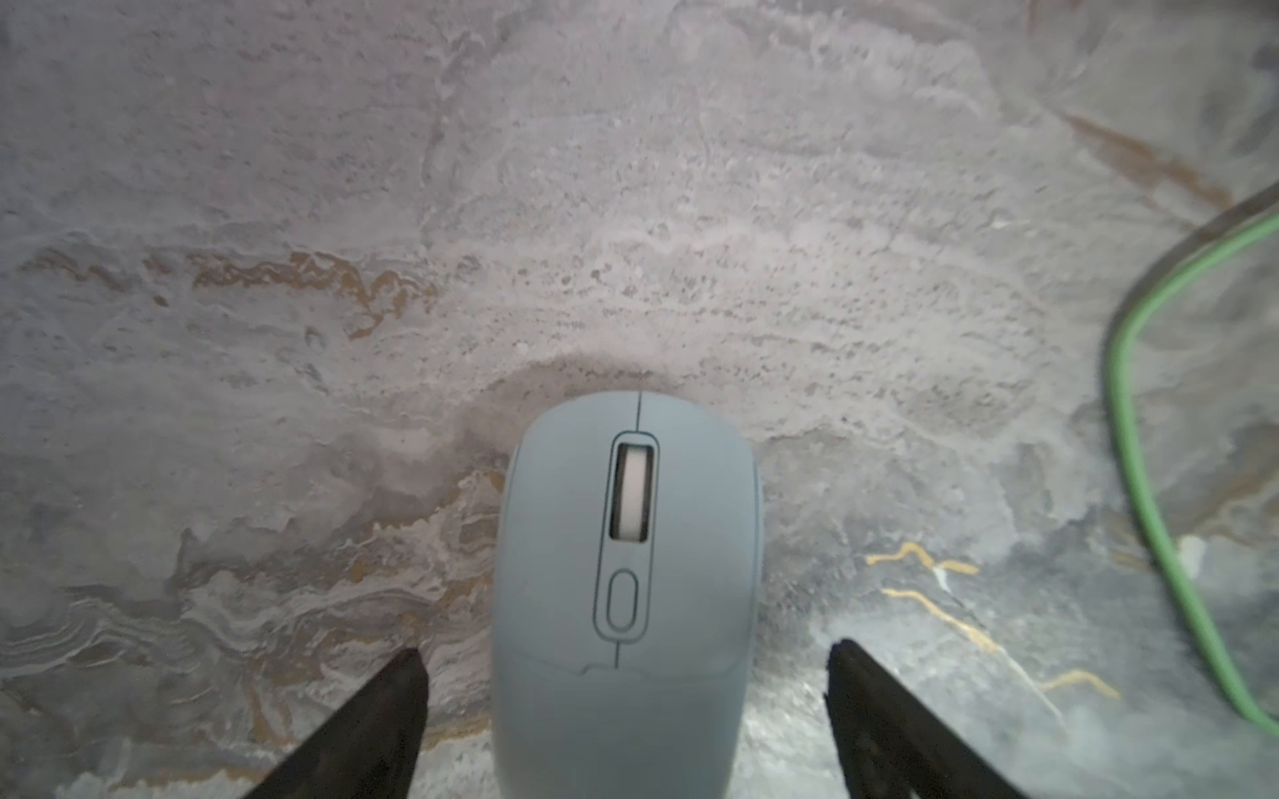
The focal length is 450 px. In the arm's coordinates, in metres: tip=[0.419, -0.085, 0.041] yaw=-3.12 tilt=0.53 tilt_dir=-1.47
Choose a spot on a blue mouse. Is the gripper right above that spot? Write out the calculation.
Blue mouse: pixel (627, 587)
Where the gripper would land: (632, 620)
Error right in the image: about 0.000 m
Error up in the image: about 0.018 m
Image right, in the arm's axes = (cos(yaw), sin(yaw)) = (cos(-3.12), sin(-3.12)) = (-1.000, -0.022)
Image up, in the arm's axes = (-sin(yaw), cos(yaw)) = (0.022, -1.000)
Move = error right * image right + error up * image up = 0.000 * (-1.000, -0.022) + 0.018 * (0.022, -1.000) = (0.000, -0.018) m
New position = tip + move = (0.419, -0.085) + (0.000, -0.018) = (0.419, -0.103) m
Length of the move = sqrt(0.000^2 + (-0.018)^2) = 0.018 m
Lined up (within 0.02 m)? 0.018 < 0.02, so yes
